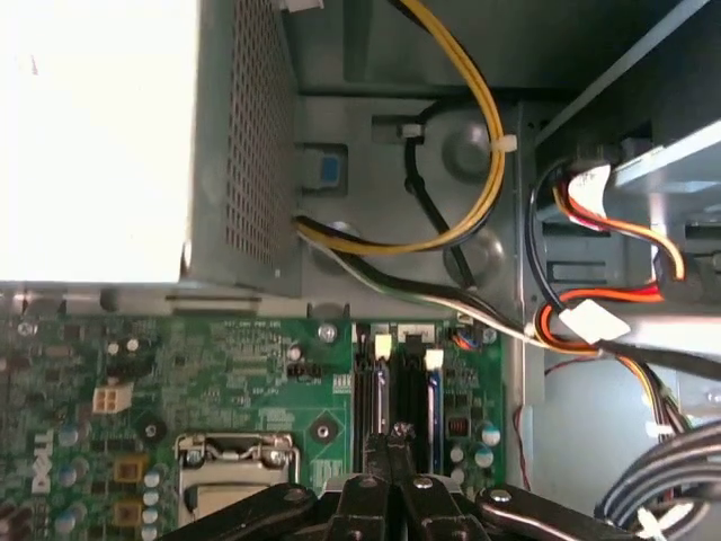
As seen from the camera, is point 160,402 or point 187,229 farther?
point 160,402

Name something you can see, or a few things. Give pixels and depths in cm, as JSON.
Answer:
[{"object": "processor socket", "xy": [238, 475], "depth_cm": 19.0}, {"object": "ram", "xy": [436, 408], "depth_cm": 17.8}]

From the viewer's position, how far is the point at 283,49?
14.4 cm

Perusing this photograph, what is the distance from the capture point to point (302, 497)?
105 mm

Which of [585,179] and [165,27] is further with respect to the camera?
[585,179]

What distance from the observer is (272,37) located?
4.94 inches

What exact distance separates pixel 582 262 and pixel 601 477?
0.105 meters

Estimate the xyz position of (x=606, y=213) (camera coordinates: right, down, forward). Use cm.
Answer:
(8.4, -2.1, 15.0)

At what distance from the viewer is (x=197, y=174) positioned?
0.063 meters

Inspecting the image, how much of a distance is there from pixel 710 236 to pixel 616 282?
0.052m

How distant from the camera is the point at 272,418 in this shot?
7.77 inches

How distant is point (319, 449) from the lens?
197 mm

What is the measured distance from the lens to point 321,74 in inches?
7.92

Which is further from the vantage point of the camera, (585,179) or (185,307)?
(185,307)

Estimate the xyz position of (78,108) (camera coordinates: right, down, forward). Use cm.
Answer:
(-3.8, -2.3, 6.0)

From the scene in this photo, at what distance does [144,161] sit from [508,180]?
191 mm

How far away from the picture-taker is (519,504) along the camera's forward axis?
97 millimetres

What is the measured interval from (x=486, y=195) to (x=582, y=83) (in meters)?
0.095
